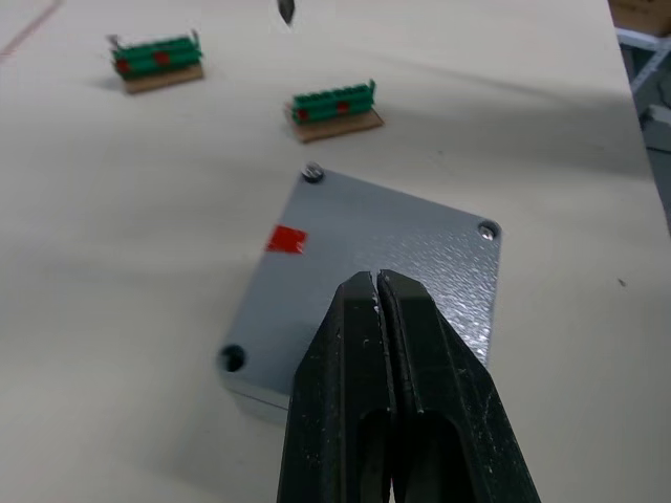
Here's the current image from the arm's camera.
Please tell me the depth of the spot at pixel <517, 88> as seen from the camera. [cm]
It's about 27.7 cm away.
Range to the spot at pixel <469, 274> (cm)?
12.6 cm, roughly.
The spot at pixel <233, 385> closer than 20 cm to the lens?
Yes.
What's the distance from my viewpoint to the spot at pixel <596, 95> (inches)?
It's about 11.1 in away.
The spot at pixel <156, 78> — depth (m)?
I'd estimate 0.234 m.
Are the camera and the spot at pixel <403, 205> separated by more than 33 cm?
No.
